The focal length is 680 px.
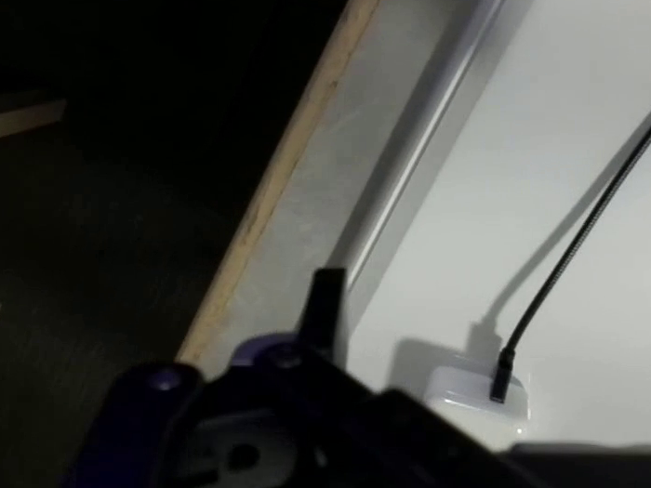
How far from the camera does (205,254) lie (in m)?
1.250

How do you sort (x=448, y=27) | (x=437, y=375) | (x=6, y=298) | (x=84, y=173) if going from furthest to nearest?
1. (x=6, y=298)
2. (x=84, y=173)
3. (x=437, y=375)
4. (x=448, y=27)

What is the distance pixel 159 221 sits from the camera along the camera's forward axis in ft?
4.117

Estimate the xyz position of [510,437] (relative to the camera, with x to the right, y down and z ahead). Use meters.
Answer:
(0.075, 0.078, 0.272)

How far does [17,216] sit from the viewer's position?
1.344 m

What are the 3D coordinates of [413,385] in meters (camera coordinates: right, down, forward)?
(0.040, 0.064, 0.309)

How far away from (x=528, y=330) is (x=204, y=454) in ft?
0.651

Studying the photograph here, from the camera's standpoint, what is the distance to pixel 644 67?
233 millimetres

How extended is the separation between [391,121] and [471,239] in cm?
5.9

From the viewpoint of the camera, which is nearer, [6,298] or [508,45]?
[508,45]

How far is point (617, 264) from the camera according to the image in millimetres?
260

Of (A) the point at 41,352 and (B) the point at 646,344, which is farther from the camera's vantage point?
(A) the point at 41,352

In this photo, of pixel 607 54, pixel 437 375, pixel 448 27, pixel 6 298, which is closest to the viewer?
pixel 607 54

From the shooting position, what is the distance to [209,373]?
360mm

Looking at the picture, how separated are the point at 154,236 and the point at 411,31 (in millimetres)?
1057

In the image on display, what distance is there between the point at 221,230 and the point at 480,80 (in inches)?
39.31

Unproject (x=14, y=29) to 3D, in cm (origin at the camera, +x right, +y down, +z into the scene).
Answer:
(-48.9, -34.3, 115.0)

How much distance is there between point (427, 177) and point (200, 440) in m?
0.183

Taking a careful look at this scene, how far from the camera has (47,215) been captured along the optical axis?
132.2cm

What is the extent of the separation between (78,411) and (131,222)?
440 millimetres

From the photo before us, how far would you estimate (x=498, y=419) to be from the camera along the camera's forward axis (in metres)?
0.271

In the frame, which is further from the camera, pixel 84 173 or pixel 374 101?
pixel 84 173

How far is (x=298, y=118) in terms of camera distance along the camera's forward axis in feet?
0.986
